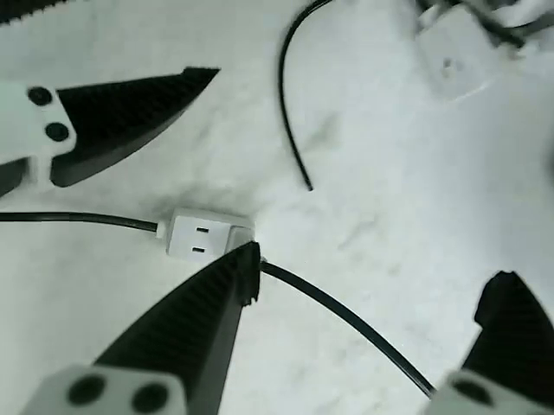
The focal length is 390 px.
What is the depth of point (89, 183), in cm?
21.5
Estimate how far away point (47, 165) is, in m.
0.104
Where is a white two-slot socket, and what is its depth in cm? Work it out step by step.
Location: (203, 236)
Edge pixels: (201, 262), (209, 211)
Apparent size = √((209 - 201)² + (262 - 211)²) = 52 px
True size ≈ 3.1 cm
Distance from the camera = focal length · true size / apparent size = 390 · 3.1 / 52 = 23.2 cm
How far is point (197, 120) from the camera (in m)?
0.216
